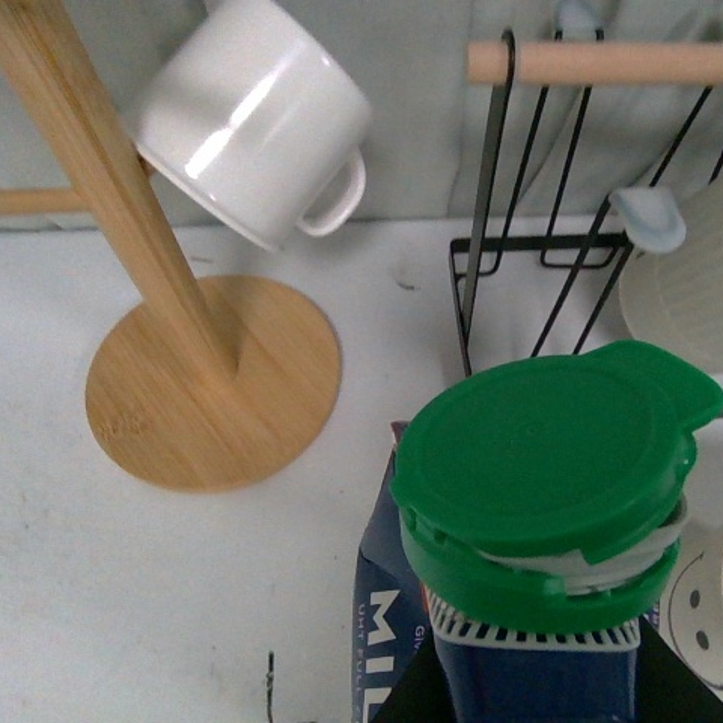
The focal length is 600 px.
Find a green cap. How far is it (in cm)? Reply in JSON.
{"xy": [549, 455], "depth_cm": 6.3}
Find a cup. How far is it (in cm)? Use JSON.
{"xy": [250, 119], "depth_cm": 20.0}
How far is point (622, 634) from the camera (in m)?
0.06
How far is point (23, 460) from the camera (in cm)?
29.4
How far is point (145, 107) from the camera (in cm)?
19.6
